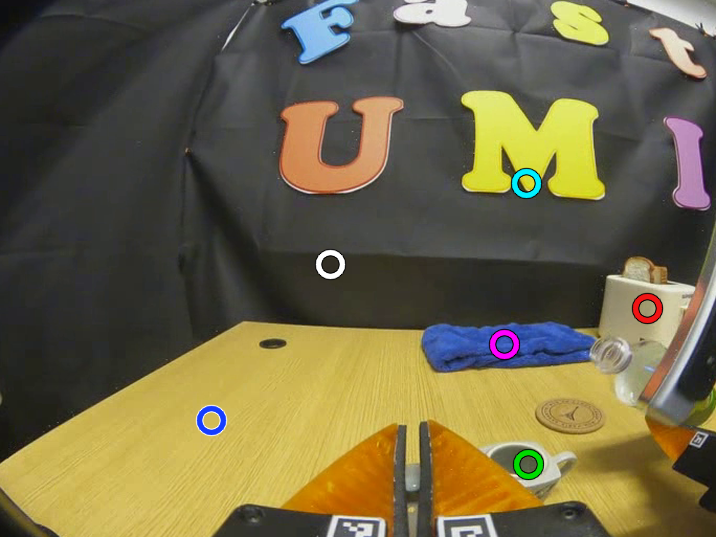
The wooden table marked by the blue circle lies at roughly 326 mm from the camera.
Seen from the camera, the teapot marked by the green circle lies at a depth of 178 mm.
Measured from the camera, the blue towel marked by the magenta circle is 474 mm away.
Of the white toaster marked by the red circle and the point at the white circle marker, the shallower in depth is the white toaster marked by the red circle.
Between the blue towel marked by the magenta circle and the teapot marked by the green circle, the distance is 316 mm.
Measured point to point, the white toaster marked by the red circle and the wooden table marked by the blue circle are 684 mm apart.
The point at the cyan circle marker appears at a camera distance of 634 mm.
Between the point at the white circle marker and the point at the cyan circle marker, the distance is 470 mm.
